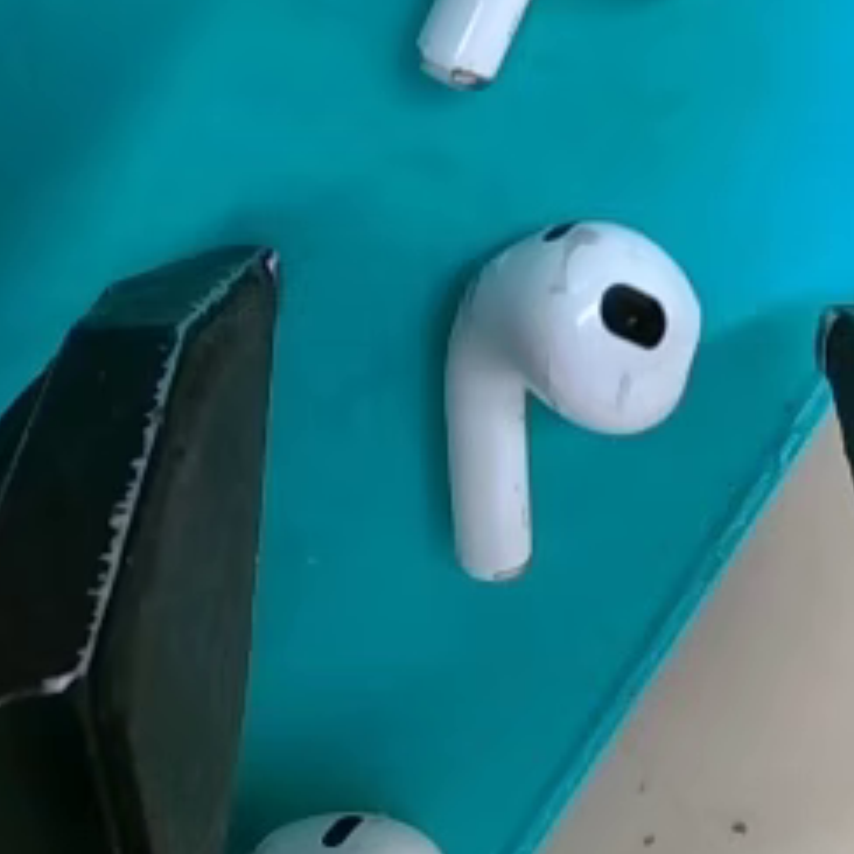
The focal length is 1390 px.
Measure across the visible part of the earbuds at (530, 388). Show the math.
True span ≈ 2.4 cm
Opposite edges: (448, 478), (660, 250)
Apparent span = √((660 - 448)² + (478 - 250)²) = 311 px
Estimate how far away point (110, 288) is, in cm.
9.8
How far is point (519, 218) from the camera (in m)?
0.103
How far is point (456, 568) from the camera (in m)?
0.110
